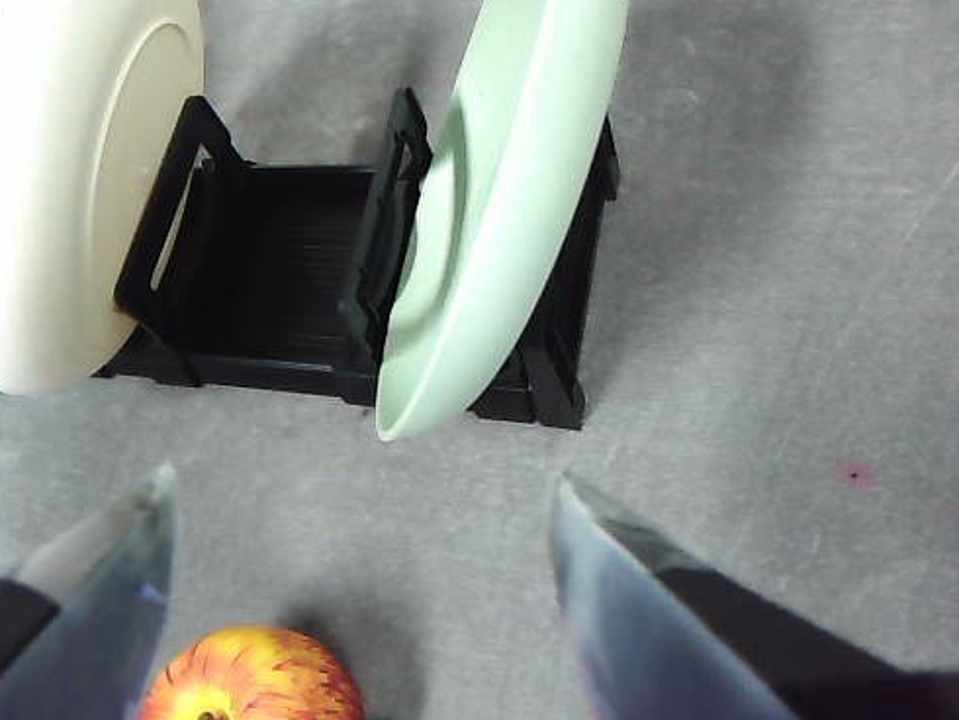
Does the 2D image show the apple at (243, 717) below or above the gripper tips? below
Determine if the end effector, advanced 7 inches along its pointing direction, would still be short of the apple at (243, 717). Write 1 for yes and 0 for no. 0
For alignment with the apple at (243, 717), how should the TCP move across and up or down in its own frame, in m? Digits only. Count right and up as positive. (-0.037, -0.138)
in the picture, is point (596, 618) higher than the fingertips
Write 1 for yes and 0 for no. 0
